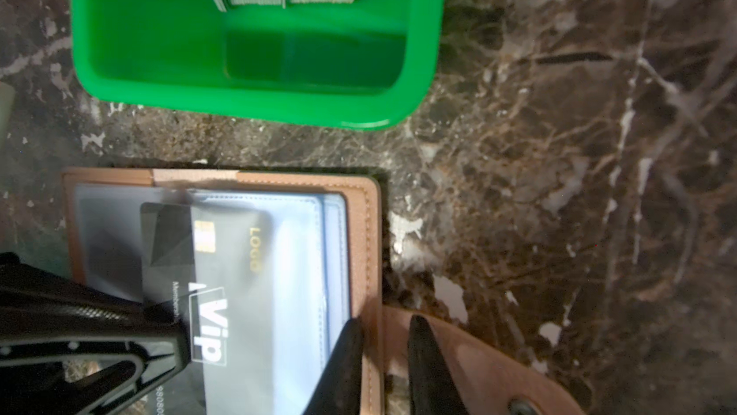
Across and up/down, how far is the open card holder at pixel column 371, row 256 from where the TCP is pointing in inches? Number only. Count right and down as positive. -0.1, -0.8
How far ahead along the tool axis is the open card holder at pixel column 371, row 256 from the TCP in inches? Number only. 0.4
